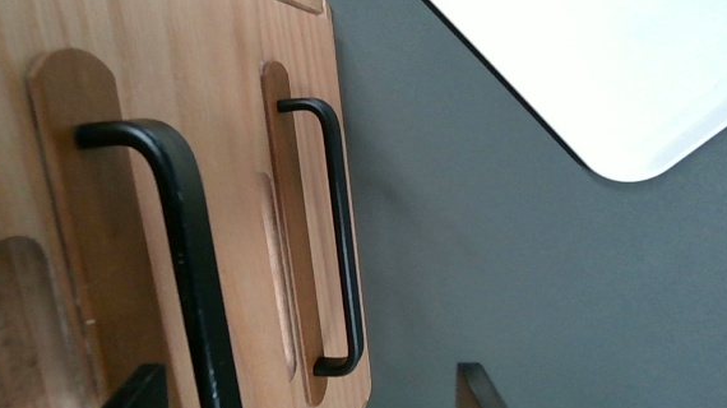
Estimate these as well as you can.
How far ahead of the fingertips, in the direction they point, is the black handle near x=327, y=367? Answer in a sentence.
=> The axial distance from the jaws to the black handle near x=327, y=367 is 0.14 m.
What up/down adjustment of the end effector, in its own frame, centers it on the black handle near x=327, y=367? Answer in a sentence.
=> For the arm to point straight at the black handle near x=327, y=367, its up/down shift in gripper coordinates is 0.07 m down.
